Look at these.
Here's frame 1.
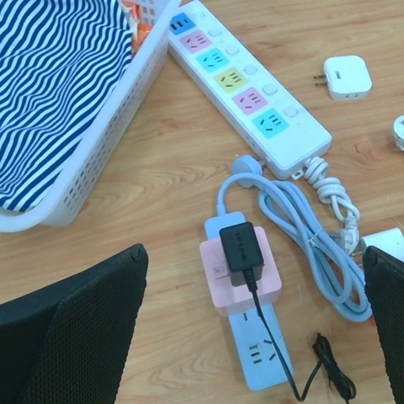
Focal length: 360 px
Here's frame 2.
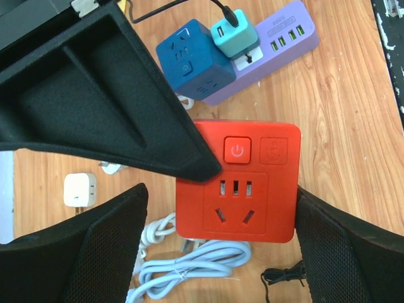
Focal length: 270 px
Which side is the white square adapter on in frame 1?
right
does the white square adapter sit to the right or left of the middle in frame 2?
left
